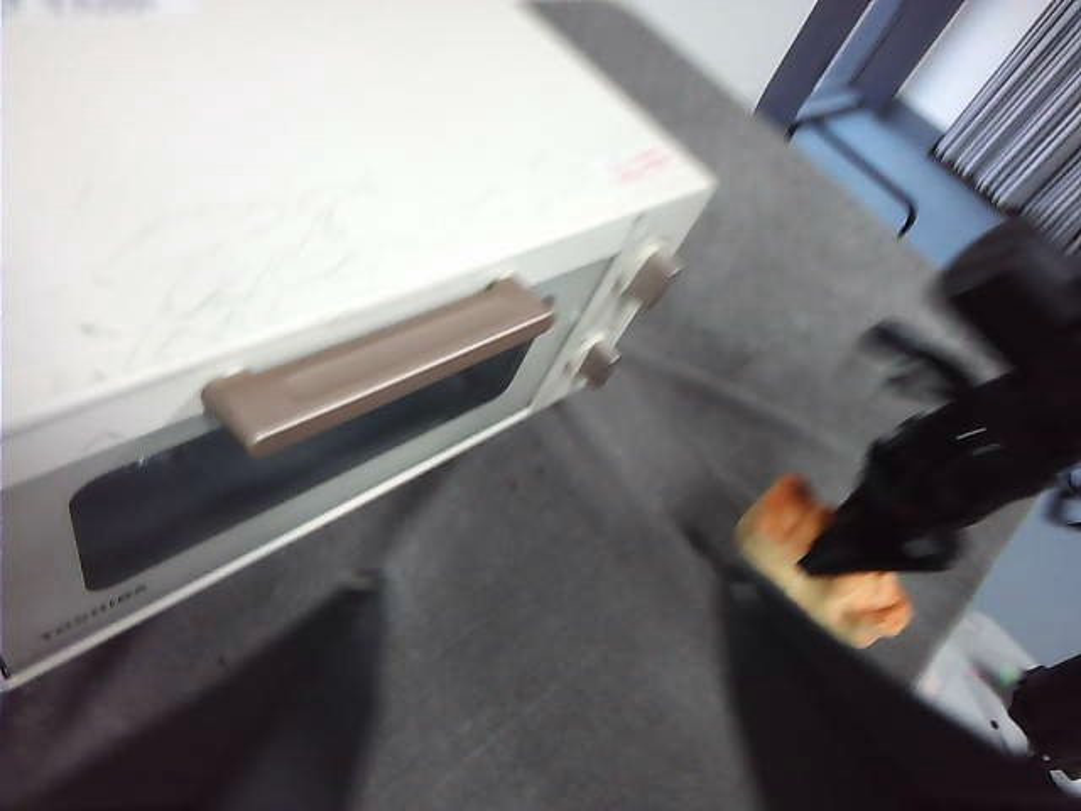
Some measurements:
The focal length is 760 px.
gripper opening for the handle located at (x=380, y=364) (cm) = 2.6
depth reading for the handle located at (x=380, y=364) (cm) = 26.6
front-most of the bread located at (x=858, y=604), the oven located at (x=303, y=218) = oven
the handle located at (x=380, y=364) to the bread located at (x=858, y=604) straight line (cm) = 33.5
